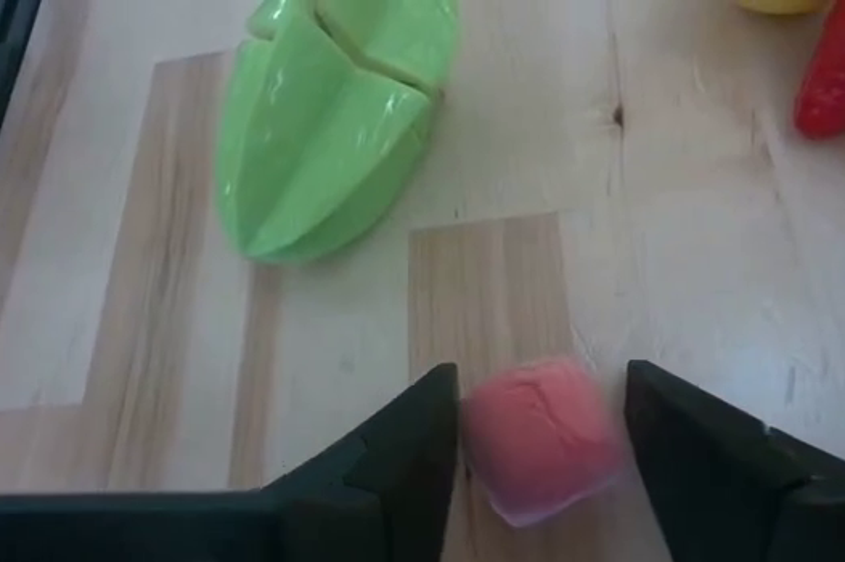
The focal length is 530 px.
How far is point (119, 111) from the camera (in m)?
0.167
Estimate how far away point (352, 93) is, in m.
0.111
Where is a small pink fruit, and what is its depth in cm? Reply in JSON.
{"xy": [535, 437], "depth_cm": 9.1}
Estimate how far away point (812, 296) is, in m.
0.112
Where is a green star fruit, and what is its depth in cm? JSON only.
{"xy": [328, 126], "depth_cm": 11.1}
